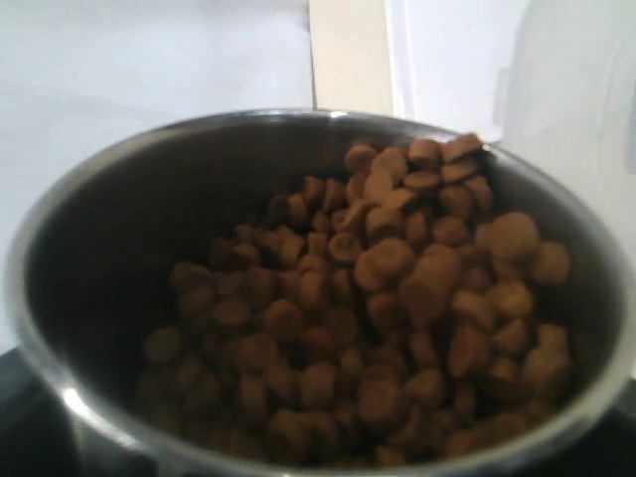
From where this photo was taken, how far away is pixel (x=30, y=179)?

Around 15.1 inches.

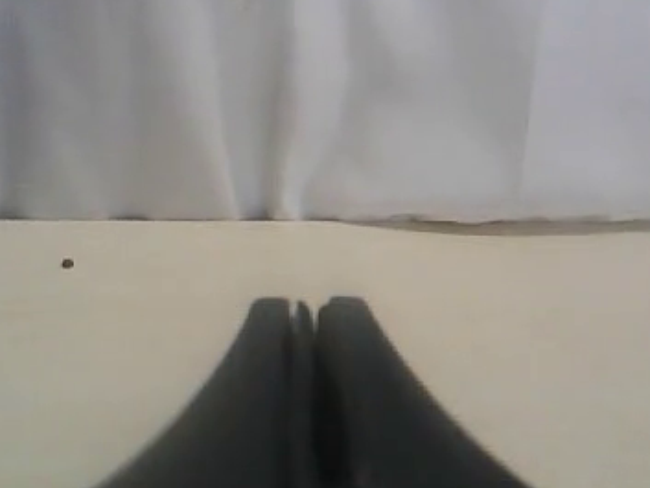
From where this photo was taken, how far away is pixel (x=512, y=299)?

Around 24.4 inches.

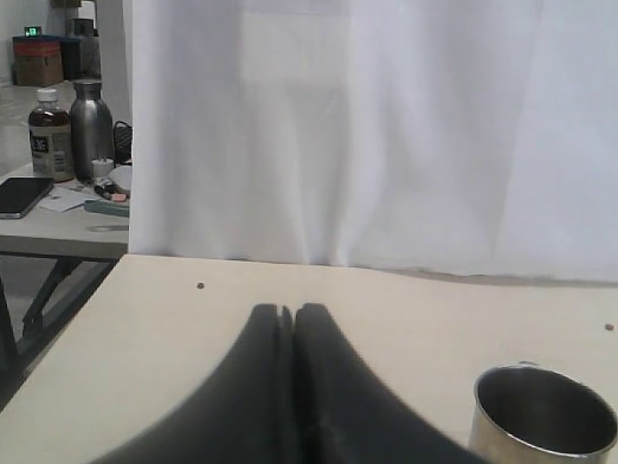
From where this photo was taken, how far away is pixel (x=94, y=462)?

Around 16.1 inches.

